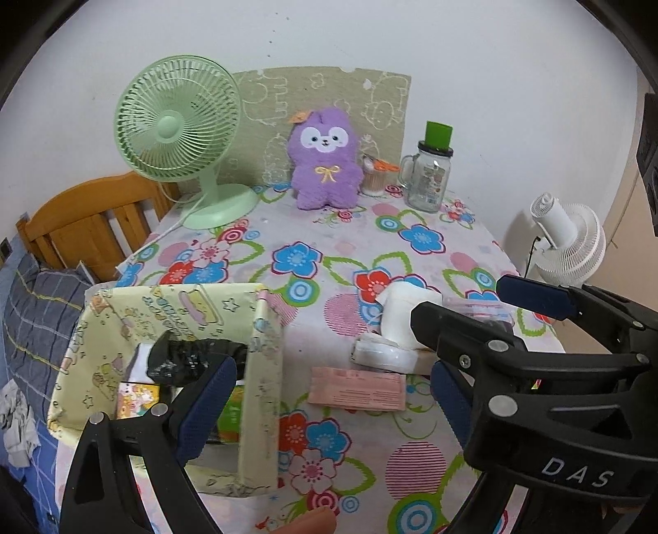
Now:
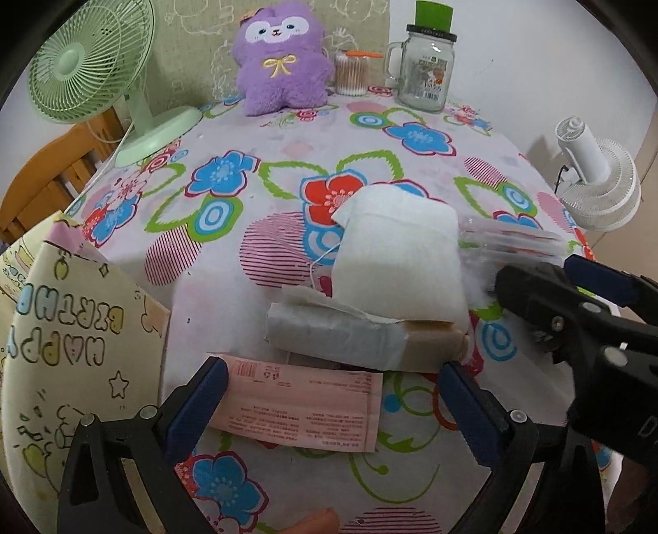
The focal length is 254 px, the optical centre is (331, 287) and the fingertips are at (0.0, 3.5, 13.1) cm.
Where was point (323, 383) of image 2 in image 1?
[380, 378]
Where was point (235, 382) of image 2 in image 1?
[336, 379]
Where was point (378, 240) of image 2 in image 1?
[403, 312]
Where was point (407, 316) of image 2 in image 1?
[418, 347]
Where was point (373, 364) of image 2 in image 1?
[402, 370]
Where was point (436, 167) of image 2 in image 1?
[432, 263]
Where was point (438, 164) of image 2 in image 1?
[433, 260]
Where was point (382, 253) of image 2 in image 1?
[405, 319]
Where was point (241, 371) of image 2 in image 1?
[338, 374]
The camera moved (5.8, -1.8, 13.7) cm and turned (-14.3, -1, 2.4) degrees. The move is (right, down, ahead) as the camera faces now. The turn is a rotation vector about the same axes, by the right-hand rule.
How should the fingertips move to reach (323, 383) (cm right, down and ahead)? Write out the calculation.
In image 1: (380, 378)
Lens distortion: too large to triangulate
Depth ~ 11.2 cm
Right of the camera ~ -0.4 cm
Down from the camera ~ 4.5 cm
From the fingertips = (right, down, depth) - fingertips = (-0.4, 4.5, 11.2) - (0.0, 3.5, 13.1) = (-0.4, 1.0, -1.9) cm
Between the fingers? yes
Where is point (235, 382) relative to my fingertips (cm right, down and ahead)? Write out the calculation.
In image 1: (336, 379)
Lens distortion: too large to triangulate
Depth ~ 11.1 cm
Right of the camera ~ -4.7 cm
Down from the camera ~ 4.7 cm
From the fingertips = (right, down, depth) - fingertips = (-4.7, 4.7, 11.1) - (0.0, 3.5, 13.1) = (-4.7, 1.2, -2.0) cm
Between the fingers? maybe
